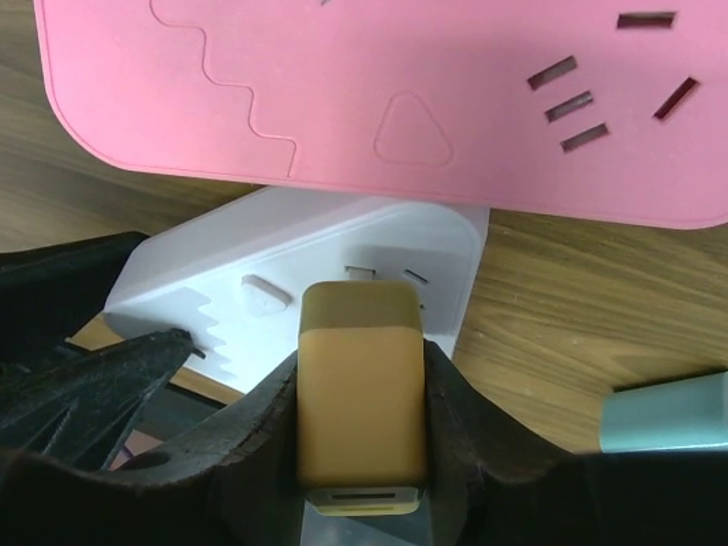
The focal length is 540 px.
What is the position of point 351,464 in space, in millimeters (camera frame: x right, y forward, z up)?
(-2, 102, -36)

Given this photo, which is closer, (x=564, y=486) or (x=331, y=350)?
(x=564, y=486)

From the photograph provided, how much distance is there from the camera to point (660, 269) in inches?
5.48

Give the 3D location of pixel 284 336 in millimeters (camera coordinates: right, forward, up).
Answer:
(-24, 163, -19)

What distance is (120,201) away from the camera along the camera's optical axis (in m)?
0.207

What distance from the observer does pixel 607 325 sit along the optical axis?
162mm

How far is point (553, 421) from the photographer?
0.216 metres

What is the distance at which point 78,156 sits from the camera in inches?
7.64

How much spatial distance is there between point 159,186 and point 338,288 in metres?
0.101

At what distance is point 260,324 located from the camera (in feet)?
0.531

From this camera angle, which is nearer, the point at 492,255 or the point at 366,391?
the point at 366,391

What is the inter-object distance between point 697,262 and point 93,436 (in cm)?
18.9

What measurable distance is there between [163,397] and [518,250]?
0.936 ft

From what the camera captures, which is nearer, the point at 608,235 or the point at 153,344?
the point at 608,235

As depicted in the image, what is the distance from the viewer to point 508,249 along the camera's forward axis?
15.4cm

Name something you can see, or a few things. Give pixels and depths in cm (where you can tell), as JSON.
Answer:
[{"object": "tan plug", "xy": [361, 389], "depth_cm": 10.7}, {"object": "white strip", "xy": [320, 250]}]

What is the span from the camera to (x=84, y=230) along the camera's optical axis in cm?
23.4

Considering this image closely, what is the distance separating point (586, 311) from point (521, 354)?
0.116ft
